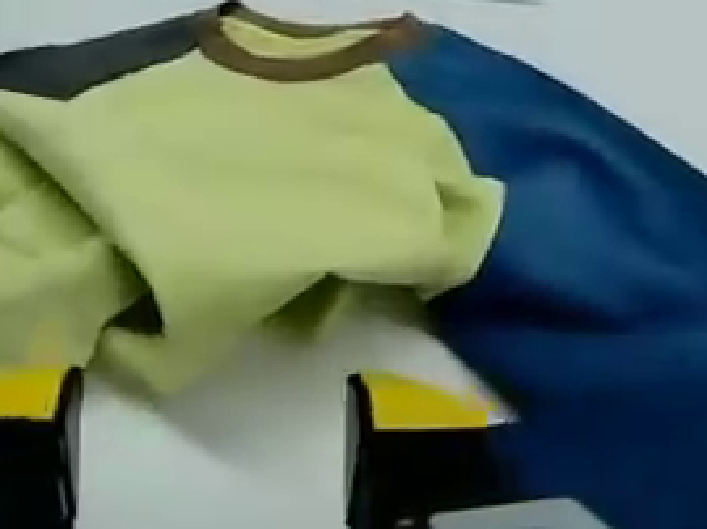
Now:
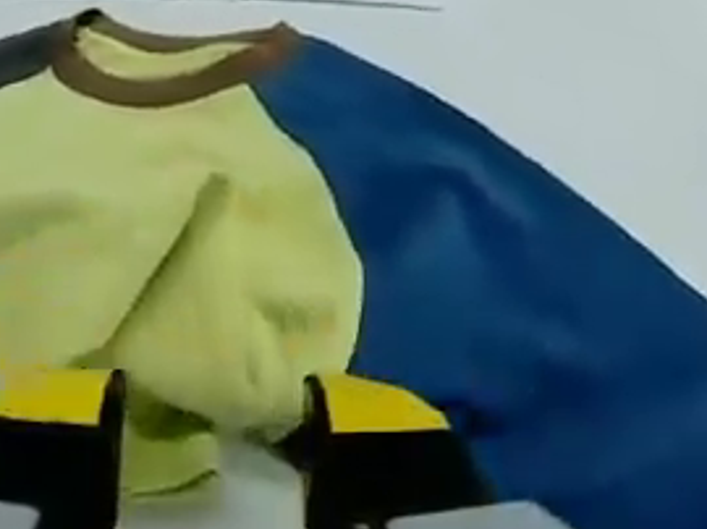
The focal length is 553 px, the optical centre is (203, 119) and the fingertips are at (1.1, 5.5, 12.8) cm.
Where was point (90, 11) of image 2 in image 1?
[229, 2]
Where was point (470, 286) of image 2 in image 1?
[587, 227]
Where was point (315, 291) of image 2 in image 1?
[457, 224]
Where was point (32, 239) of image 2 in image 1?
[190, 193]
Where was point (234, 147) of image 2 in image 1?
[373, 115]
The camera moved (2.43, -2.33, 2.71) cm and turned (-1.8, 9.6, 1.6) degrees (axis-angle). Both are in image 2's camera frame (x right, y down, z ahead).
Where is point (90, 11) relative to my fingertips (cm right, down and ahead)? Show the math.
In image 1: (229, 2)
Lens distortion: too large to triangulate
Depth ≈ 32.4 cm
Right of the camera ≈ -6.9 cm
Down from the camera ≈ -6.5 cm
Offset = (right, down, depth) − fingertips = (-6.9, -6.5, 32.4) − (1.1, 5.5, 12.8) = (-8.0, -12.0, 19.6) cm
Between the fingers? no
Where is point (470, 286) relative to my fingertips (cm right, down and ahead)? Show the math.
In image 1: (587, 227)
Lens distortion: significant, but it mostly cancels in the depth
With the camera's turn undone = (587, 227) rotated by (1.8, -9.6, -1.6) degrees = (464, 191)
Shift in y = 191 − 286 = -95 px
Pixels from centre = 191 − 119 = 72 px
Depth = (focal length × move down − pixels from centre × move ahead) / shift = (553 × (-2.33) − 72 × 2.71) / (-95) = (-1288.49 − 195.12) / (-95) = -1483.61 / (-95) = 15.6 cm
Right of the camera ≈ 8.5 cm
Down from the camera ≈ 5.3 cm
Offset = (right, down, depth) − fingertips = (8.5, 5.3, 15.6) − (1.1, 5.5, 12.8) = (7.4, -0.2, 2.8) cm
Between the fingers? no
